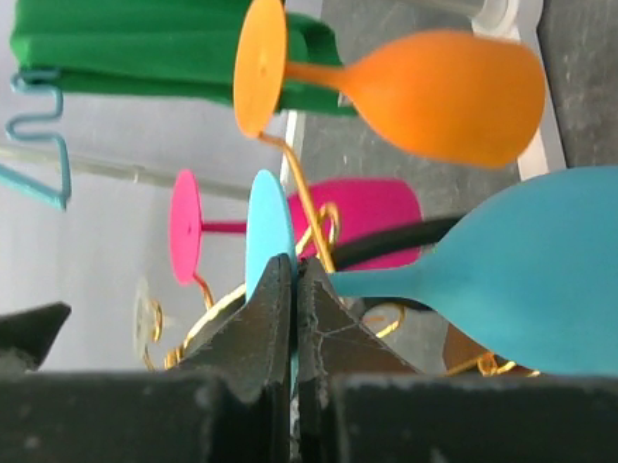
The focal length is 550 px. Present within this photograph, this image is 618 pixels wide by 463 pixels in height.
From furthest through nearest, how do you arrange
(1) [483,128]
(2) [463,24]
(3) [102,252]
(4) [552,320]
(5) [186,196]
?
(3) [102,252], (2) [463,24], (5) [186,196], (1) [483,128], (4) [552,320]

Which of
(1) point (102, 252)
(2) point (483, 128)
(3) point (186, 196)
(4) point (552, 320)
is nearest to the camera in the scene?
(4) point (552, 320)

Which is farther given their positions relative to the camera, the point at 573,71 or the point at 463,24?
the point at 463,24

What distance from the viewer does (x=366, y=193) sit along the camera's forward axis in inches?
15.55

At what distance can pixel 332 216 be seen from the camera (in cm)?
22.9

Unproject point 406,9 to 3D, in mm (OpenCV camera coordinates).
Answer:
(111, -254, 618)

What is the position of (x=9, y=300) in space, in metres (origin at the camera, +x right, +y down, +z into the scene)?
(-0.449, 0.103, 0.816)

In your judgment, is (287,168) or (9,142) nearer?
(9,142)

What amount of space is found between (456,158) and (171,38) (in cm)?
25.1

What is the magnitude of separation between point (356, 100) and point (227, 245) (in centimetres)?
64.5

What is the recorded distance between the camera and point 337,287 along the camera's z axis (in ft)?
0.49

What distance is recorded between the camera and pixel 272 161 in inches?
36.27

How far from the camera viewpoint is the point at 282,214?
0.15 metres

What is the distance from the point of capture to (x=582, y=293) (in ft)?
0.52

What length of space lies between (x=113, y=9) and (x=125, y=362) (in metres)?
0.65

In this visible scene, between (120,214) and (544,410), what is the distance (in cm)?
87.1

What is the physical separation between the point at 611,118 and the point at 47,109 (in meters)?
0.70

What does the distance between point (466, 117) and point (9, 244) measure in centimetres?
71.9

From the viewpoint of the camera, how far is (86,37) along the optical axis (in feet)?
1.36

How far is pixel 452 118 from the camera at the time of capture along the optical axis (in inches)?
12.29

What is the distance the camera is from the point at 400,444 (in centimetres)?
3.2

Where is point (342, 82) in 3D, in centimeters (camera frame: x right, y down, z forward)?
(1.9, -8.6, 31.2)

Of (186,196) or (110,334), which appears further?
(110,334)
